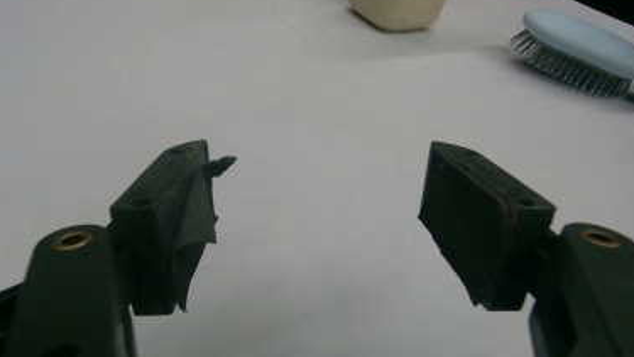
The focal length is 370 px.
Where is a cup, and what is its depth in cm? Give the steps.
Pixel: (399, 7)
Edges: (350, 10), (442, 10)
Size in pixels = 442 − 350 = 92 px
Real size ≈ 9.3 cm
Depth = focal length × real size / size in pixels = 370 × 9.3 / 92 = 37.4 cm
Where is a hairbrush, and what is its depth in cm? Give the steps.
Pixel: (590, 46)
Edges: (577, 87), (601, 29)
Size in pixels = √((601 − 577)² + (87 − 29)²) = 63 px
Real size ≈ 5.7 cm
Depth = focal length × real size / size in pixels = 370 × 5.7 / 63 = 33.5 cm
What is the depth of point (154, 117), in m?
0.220
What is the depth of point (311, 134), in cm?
23.2
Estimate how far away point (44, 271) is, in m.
0.063
